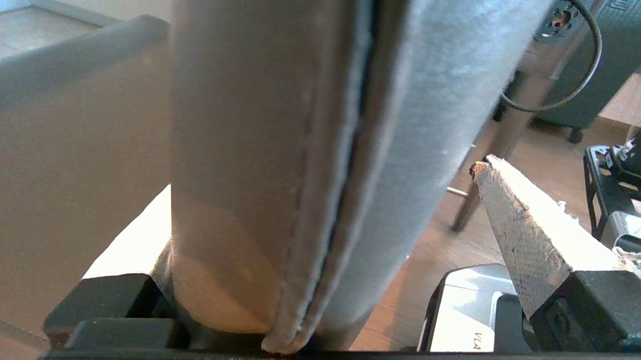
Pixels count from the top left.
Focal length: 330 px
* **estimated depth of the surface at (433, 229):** 42.7 inches.
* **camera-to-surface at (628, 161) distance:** 15.8 inches.
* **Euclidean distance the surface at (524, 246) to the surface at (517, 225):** 0.3 inches.
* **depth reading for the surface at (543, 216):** 3.6 inches.
